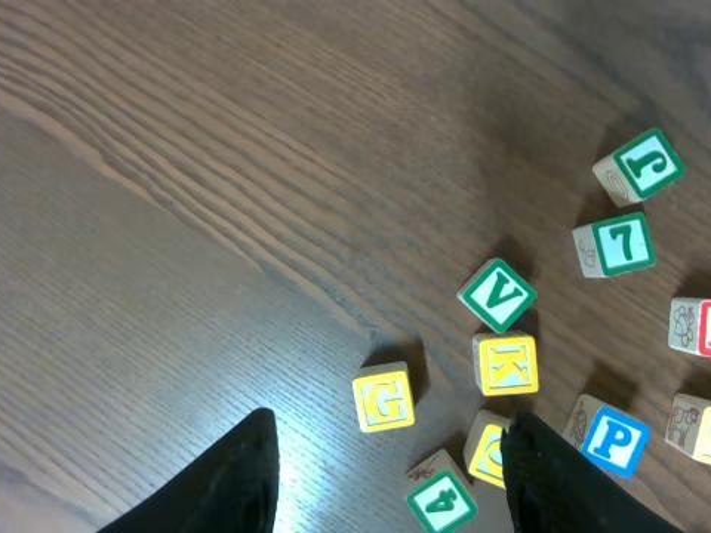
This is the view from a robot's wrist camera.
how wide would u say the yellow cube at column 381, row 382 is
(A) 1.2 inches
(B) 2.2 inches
A
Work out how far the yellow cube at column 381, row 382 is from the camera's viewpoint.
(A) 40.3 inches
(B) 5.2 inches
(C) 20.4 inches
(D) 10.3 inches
D
